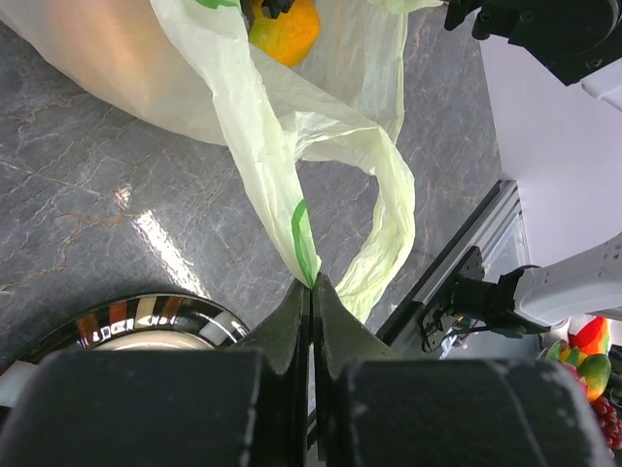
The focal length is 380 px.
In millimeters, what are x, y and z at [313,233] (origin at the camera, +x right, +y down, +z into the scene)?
(-4, -2, 414)

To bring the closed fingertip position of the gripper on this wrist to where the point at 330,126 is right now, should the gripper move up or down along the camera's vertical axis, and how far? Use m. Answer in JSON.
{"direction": "up", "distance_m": 0.068}

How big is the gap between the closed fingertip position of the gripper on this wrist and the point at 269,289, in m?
0.238

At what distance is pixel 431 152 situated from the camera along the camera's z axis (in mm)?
557

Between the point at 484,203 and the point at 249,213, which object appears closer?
the point at 249,213

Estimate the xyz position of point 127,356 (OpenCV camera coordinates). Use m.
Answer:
(-0.017, 0.011, 0.034)

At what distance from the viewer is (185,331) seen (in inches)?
12.02

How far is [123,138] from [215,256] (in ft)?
0.392

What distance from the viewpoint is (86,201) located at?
0.874 feet

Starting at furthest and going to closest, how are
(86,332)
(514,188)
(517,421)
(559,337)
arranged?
(559,337), (514,188), (86,332), (517,421)

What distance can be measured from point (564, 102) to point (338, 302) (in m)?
0.696

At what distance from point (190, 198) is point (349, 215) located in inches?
7.68

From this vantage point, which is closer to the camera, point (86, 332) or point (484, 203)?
point (86, 332)

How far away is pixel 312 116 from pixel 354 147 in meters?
0.027

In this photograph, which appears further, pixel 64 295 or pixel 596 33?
pixel 64 295

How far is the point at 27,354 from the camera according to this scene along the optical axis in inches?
9.01

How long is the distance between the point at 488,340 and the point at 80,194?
0.734m

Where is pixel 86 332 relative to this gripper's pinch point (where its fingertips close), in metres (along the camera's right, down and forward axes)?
(-0.153, 0.047, 0.103)

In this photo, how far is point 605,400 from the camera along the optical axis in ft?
2.733

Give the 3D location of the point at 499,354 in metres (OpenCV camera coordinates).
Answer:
(0.379, 0.249, 0.785)

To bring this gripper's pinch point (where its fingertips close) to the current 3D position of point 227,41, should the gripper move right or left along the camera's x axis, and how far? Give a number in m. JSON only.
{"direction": "left", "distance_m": 0.028}

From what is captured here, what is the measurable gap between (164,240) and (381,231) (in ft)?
0.652

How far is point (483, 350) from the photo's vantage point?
0.731m

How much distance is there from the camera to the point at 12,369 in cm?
22.4

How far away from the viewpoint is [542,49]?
0.611 ft

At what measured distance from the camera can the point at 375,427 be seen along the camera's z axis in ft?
0.100

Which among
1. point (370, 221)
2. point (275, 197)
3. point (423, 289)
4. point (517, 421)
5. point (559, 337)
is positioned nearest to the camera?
point (517, 421)
